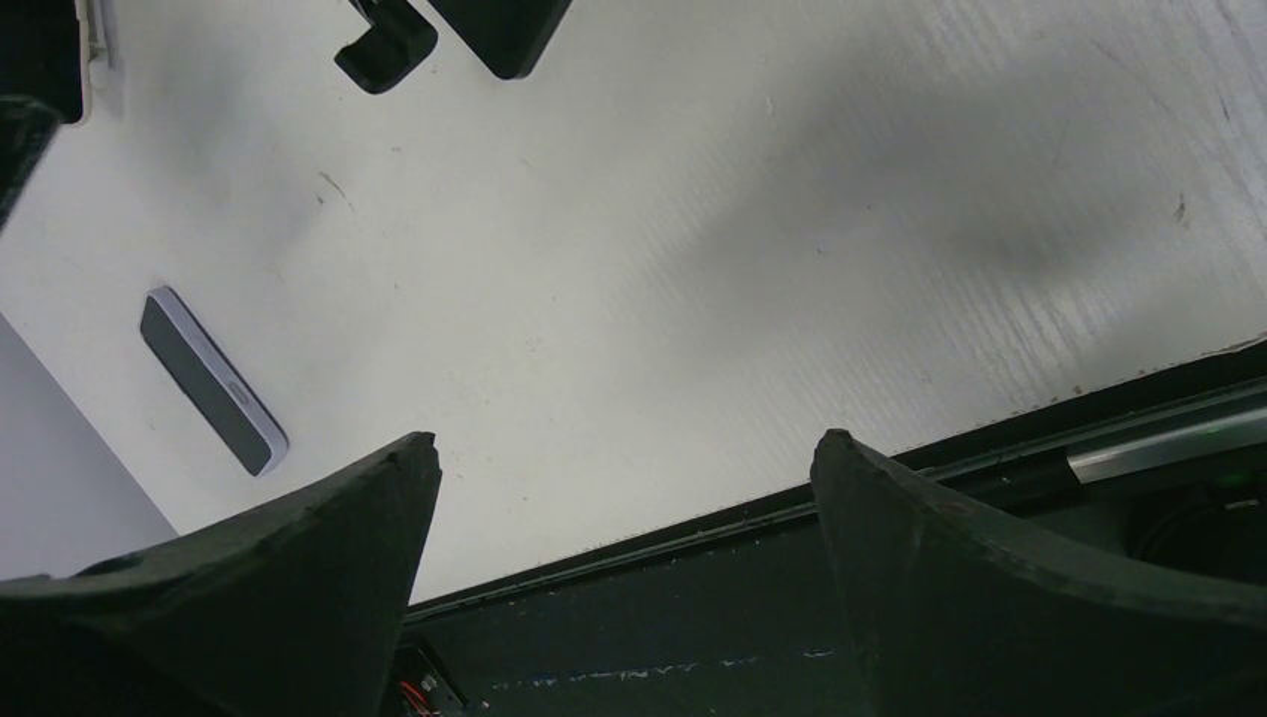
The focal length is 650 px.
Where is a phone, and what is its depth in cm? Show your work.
Position in the image: (226, 402)
Endpoints: (146, 300), (275, 464)
Size in the image = sqrt((275 - 146)^2 + (464 - 300)^2) = 209 px
Real size ≈ 15.2 cm
Distance from the camera = focal length * real size / size in the image = 650 * 15.2 / 209 = 47.3 cm
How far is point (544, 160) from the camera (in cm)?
25.4
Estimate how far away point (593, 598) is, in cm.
36.5
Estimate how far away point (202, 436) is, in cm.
56.2
